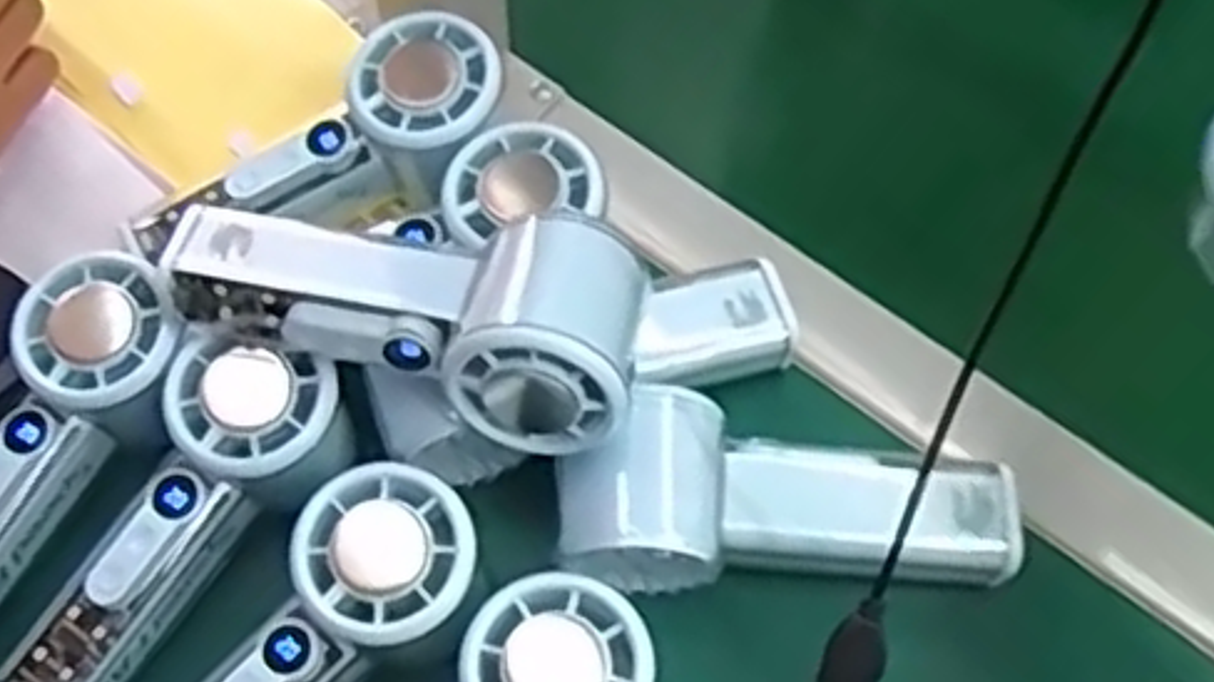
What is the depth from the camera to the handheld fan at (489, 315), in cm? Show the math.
Edge pixels: (161, 266), (648, 275)
Physical size across the view ≈ 15.4 cm
Size in the image = √((648 - 161)² + (275 - 266)²) = 487 px
Focal length ≈ 1390 px
Depth = focal length × physical size / size in the image = 1390 × 15.4 / 487 = 44.0 cm
